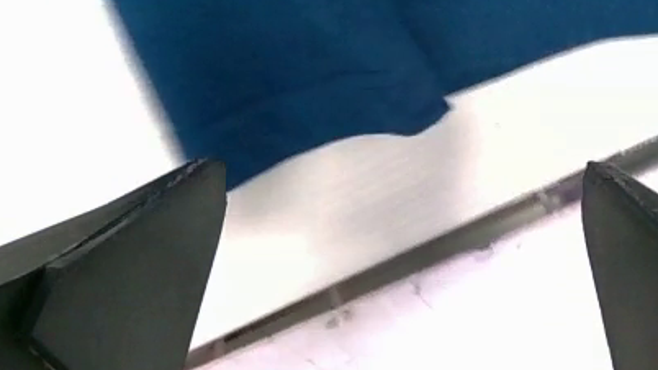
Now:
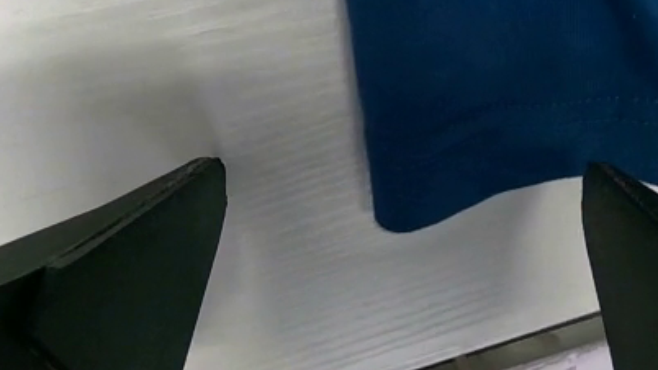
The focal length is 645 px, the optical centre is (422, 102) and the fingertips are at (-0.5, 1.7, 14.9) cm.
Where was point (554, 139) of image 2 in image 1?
[317, 113]
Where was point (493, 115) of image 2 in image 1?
[262, 102]
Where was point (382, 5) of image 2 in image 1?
[149, 35]
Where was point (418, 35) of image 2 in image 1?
[183, 52]
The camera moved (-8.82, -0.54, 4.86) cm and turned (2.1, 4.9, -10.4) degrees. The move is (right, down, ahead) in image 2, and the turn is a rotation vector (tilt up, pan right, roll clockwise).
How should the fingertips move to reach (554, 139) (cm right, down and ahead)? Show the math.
In image 1: (317, 113)
Lens distortion: small
Without the rotation = (317, 113) rotated by (-2.1, -4.9, 10.4) degrees = (257, 112)
Disparity in x = 257 − 554 = -297 px
Pixels from centre = 257 − 422 = -165 px
Depth = (focal length × move right − pixels from centre × move ahead) ÷ disparity = (645 × (-8.82) − (-165) × 4.86) ÷ (-297) = (-5688.9 − (-801.9)) ÷ (-297) = -4887 ÷ (-297) = 16.5 cm
Right of the camera = (x − centre x) × depth ÷ focal length = (554 − 422) × 16.5 ÷ 645 = 3.4 cm
Down from the camera = (y − centre y) × depth ÷ focal length = (139 − 102) × 16.5 ÷ 645 = 0.9 cm
Offset = (right, down, depth) − fingertips = (3.4, 0.9, 16.5) − (-0.5, 1.7, 14.9) = (3.9, -0.8, 1.6) cm
Between the fingers? no
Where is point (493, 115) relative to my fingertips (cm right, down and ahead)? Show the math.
In image 1: (262, 102)
Lens distortion: small
Without the rotation = (262, 102) rotated by (-2.1, -4.9, 10.4) degrees = (203, 91)
Disparity in x = 203 − 493 = -290 px
Pixels from centre = 203 − 422 = -219 px
Depth = (focal length × move right − pixels from centre × move ahead) ÷ disparity = (645 × (-8.82) − (-219) × 4.86) ÷ (-290) = (-5688.9 − (-1064.34)) ÷ (-290) = -4624.56 ÷ (-290) = 15.9 cm
Right of the camera = (x − centre x) × depth ÷ focal length = (493 − 422) × 15.9 ÷ 645 = 1.8 cm
Down from the camera = (y − centre y) × depth ÷ focal length = (115 − 102) × 15.9 ÷ 645 = 0.3 cm
Offset = (right, down, depth) − fingertips = (1.8, 0.3, 15.9) − (-0.5, 1.7, 14.9) = (2.3, -1.4, 1.0) cm
Between the fingers? no
